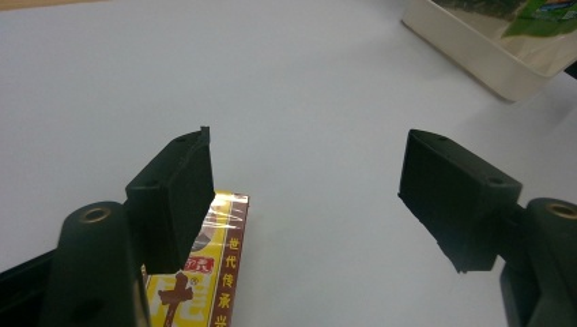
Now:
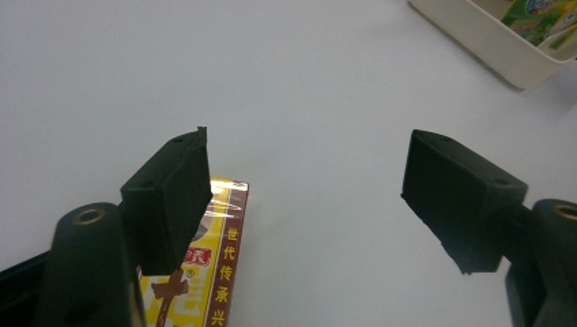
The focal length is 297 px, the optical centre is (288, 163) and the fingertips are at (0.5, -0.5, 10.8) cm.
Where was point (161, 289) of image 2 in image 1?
[167, 295]
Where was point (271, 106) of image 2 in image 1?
[270, 120]
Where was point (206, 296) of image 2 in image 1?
[209, 302]
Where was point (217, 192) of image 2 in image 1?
[218, 205]
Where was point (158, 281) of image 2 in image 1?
[165, 288]
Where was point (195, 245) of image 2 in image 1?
[198, 255]
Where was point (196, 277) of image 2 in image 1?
[200, 284]
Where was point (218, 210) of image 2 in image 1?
[220, 221]
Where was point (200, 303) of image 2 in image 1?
[204, 308]
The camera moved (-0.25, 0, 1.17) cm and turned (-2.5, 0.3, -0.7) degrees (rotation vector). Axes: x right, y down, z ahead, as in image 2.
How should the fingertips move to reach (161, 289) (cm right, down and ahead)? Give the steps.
In image 1: (167, 295)
Lens distortion: small
Corrected for the turn = (167, 295) rotated by (2.5, -0.3, 0.7) degrees = (166, 279)
Shift in y = 279 - 289 = -10 px
Pixels from centre = 279 - 163 = 116 px
Depth = (focal length · move down - pixels from centre · move ahead) / shift = (297 · 0 - 116 · 1.17) / (-10) = (0 - 135.72) / (-10) = -135.72 / (-10) = 13.6 cm
Right of the camera = (x - centre x) · depth / focal length = (161 - 288) · 13.6 / 297 = -5.8 cm
Down from the camera = (y - centre y) · depth / focal length = (289 - 163) · 13.6 / 297 = 5.8 cm
Offset = (right, down, depth) - fingertips = (-5.8, 5.8, 13.6) - (0.5, -0.5, 10.8) = (-6.3, 6.3, 2.8) cm
Would the fingertips close on that exact spot? no
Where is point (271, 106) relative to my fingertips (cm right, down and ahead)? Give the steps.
In image 1: (270, 120)
Lens distortion: small
Corrected for the turn = (270, 120) rotated by (2.5, -0.3, 0.7) degrees = (269, 106)
Shift in x = 269 - 271 = -2 px, too small to triangulate
Depth by eye ≈ 25.9 cm
Right of the camera = (x - centre x) · depth / focal length = (271 - 288) · 25.9 / 297 = -1.5 cm
Down from the camera = (y - centre y) · depth / focal length = (106 - 163) · 25.9 / 297 = -5.0 cm
Offset = (right, down, depth) - fingertips = (-1.5, -5.0, 25.9) - (0.5, -0.5, 10.8) = (-2.0, -4.5, 15.1) cm
Would the fingertips close on that exact spot? no
